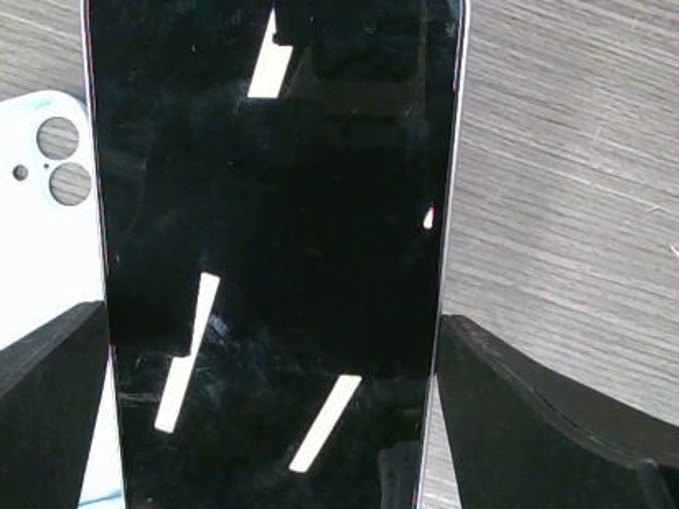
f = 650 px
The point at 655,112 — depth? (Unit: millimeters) 247
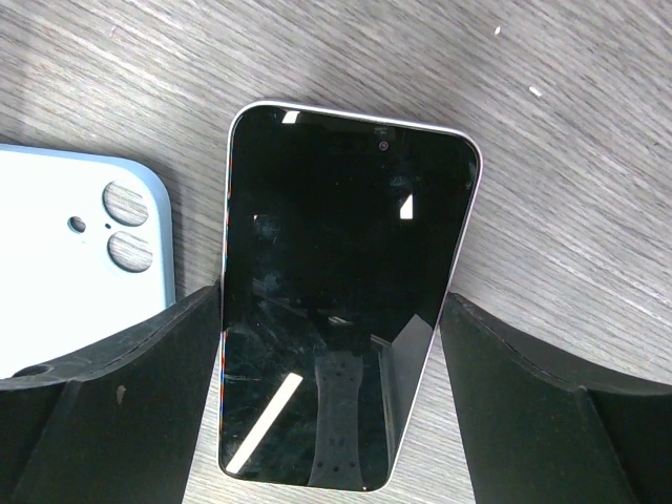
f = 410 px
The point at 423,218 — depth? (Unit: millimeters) 133
